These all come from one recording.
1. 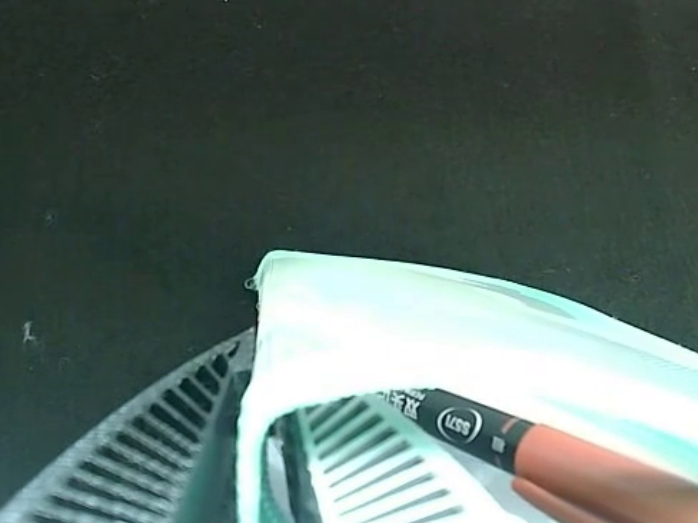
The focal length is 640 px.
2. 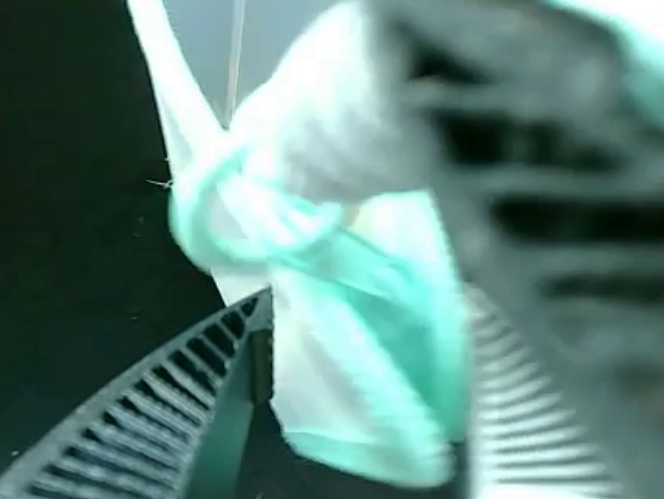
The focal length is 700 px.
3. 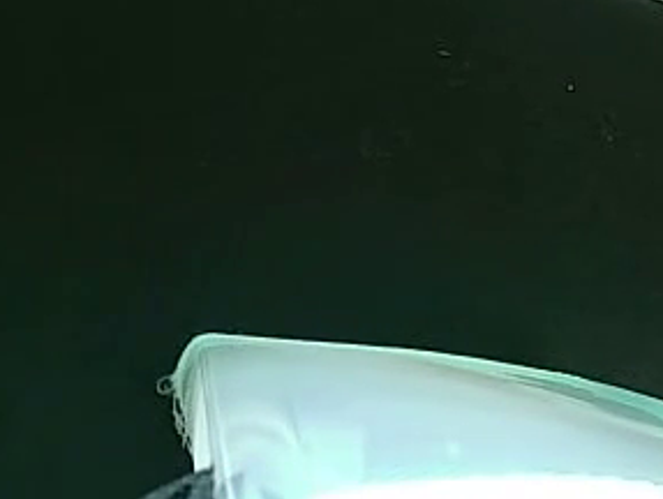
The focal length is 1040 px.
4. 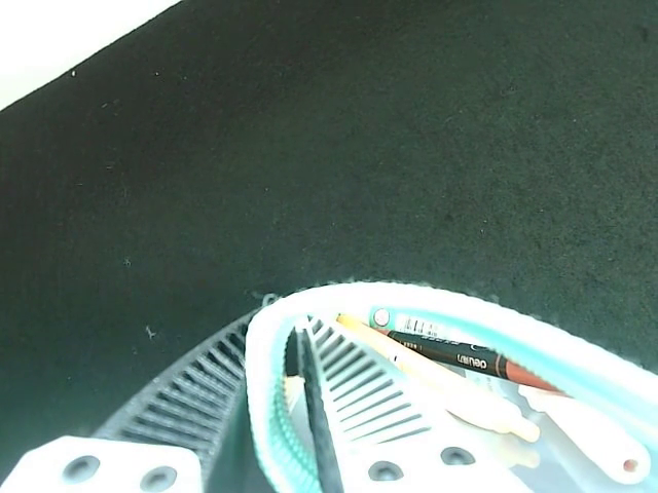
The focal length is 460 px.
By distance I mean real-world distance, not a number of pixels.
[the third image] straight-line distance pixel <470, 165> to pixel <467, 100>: 0.8 inches
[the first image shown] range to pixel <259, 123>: 10.8 inches
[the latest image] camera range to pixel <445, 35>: 10.4 inches
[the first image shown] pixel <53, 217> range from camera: 10.0 inches
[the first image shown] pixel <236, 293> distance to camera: 10.2 inches
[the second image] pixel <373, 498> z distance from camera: 11.3 inches
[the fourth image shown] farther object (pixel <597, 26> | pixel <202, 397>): pixel <597, 26>
